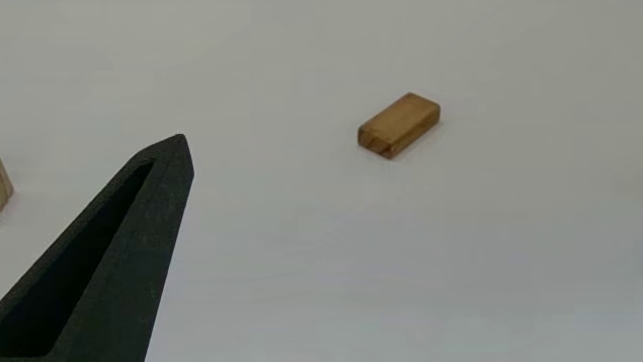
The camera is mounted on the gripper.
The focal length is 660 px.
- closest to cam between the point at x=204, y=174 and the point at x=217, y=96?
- The point at x=204, y=174.
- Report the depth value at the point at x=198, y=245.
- 0.381 m.
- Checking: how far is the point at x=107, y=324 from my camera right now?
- 0.089 m.
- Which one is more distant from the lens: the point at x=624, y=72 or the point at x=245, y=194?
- The point at x=624, y=72.
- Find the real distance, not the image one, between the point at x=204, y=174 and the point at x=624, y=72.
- 0.329 m.
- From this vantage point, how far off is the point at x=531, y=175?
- 0.406 m.
